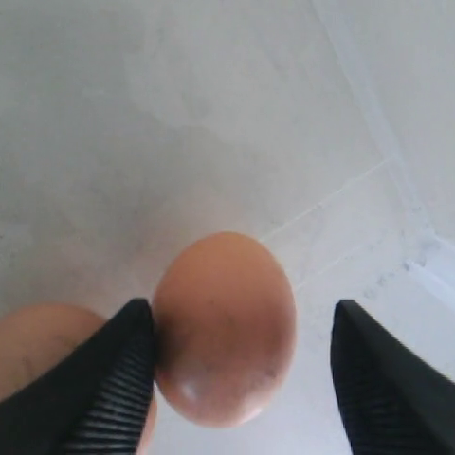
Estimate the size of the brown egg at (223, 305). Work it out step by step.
Physical size ≈ 5.0 cm
Edges: (219, 233), (230, 426)
Size in pixels = √((230 - 219)² + (426 - 233)²) = 193 px
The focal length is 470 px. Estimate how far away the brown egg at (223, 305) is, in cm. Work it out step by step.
Distance = focal length × physical size / size in pixels = 470 × 5.0 / 193 = 12.2 cm
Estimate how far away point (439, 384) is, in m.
0.081
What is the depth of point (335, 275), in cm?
18.3
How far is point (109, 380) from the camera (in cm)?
8.4
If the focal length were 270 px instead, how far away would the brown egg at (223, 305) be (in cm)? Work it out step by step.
Distance = focal length × physical size / size in pixels = 270 × 5.0 / 193 = 7.0 cm
